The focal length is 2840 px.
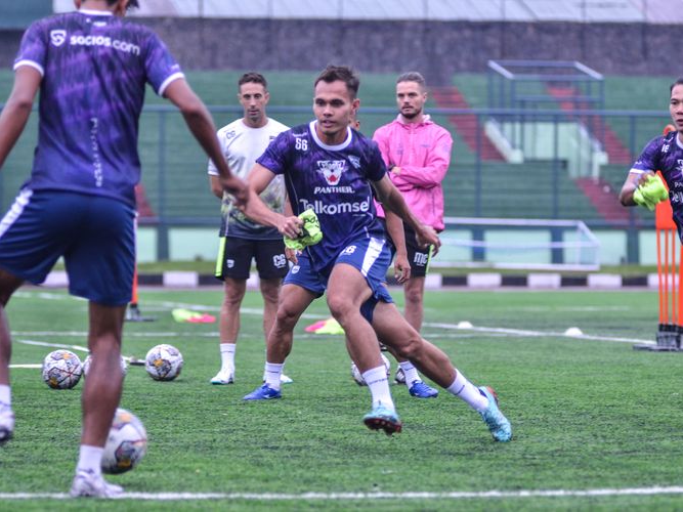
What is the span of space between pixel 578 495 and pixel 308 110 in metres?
47.1

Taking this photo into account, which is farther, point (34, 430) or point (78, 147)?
point (34, 430)

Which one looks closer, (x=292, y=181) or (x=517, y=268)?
(x=292, y=181)

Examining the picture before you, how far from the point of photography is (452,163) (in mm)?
62024

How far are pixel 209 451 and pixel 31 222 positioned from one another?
275 cm

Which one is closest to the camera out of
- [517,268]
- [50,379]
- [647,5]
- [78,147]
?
[78,147]

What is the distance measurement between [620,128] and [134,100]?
173 ft

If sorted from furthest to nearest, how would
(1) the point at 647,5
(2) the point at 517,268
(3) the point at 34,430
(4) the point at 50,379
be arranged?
(1) the point at 647,5
(2) the point at 517,268
(4) the point at 50,379
(3) the point at 34,430

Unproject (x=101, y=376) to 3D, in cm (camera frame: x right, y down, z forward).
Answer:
(-96, 48, 1135)

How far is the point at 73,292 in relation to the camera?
446 inches

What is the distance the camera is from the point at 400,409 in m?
17.1

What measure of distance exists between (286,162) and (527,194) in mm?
46148

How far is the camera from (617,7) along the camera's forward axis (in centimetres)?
7535

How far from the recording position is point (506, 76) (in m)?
66.7

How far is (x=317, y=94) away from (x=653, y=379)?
6.40m

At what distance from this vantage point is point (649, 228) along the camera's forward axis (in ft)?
199

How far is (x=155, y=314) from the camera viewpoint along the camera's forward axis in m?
35.8

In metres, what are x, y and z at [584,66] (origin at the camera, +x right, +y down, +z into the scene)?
(6.26, -4.90, 73.42)

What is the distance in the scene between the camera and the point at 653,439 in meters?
14.4

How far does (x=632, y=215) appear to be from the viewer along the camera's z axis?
6001 cm

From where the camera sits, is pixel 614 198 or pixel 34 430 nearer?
pixel 34 430

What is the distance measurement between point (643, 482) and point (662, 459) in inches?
51.5

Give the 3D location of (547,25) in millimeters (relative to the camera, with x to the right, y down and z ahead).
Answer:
(5304, -5950, 73297)
